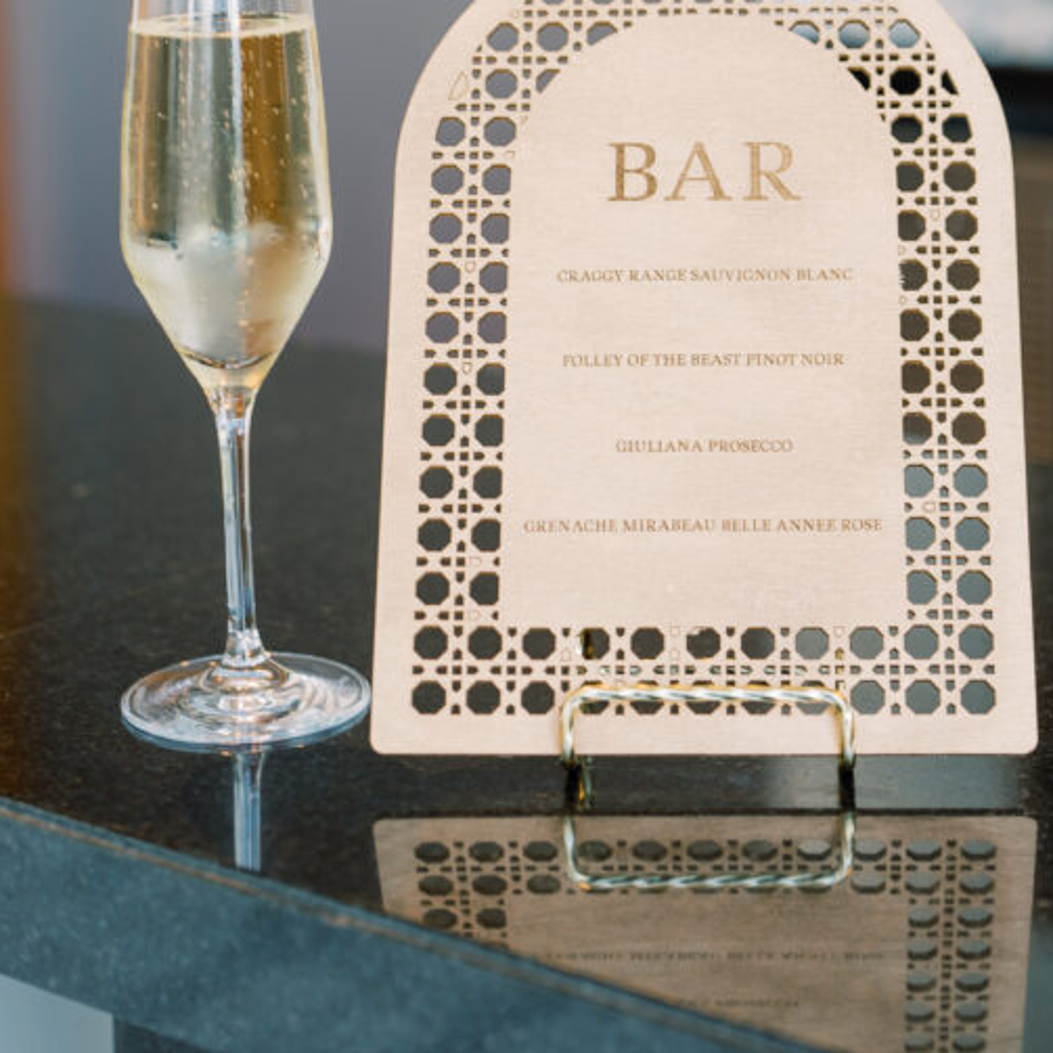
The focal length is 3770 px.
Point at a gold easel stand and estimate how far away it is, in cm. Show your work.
Pixel: (710, 698)
Endpoints: (559, 721), (857, 714)
Size in the image = sqrt((857 - 559)**2 + (721 - 714)**2) = 298 px
Real size ~ 8.0 cm
Distance from the camera = focal length * real size / size in the image = 3770 * 8.0 / 298 = 101.2 cm
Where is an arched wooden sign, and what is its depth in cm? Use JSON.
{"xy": [706, 359], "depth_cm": 103.3}
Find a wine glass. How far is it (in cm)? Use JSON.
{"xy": [227, 271], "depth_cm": 103.3}
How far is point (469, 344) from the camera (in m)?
1.039
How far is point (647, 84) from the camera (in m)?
1.045
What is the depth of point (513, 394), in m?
1.035
